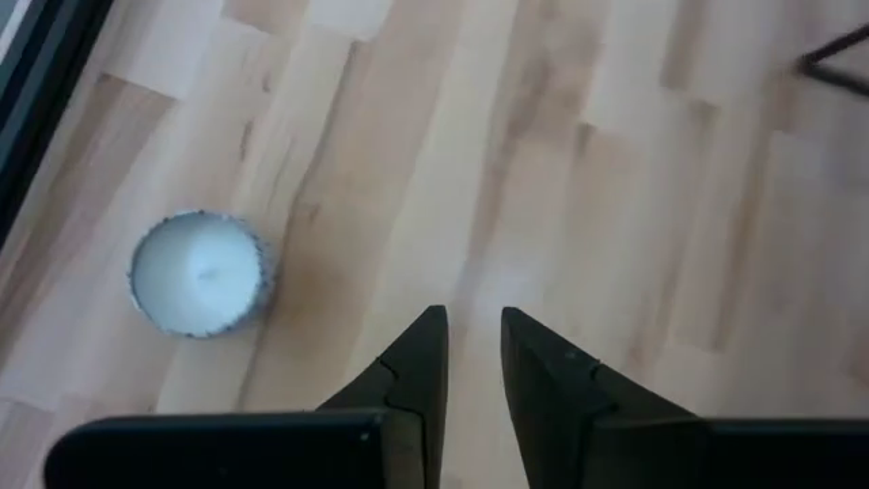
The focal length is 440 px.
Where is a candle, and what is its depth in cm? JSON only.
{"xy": [200, 269], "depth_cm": 20.4}
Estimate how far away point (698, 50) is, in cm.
29.1
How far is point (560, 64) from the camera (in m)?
0.275
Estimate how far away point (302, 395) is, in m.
0.236
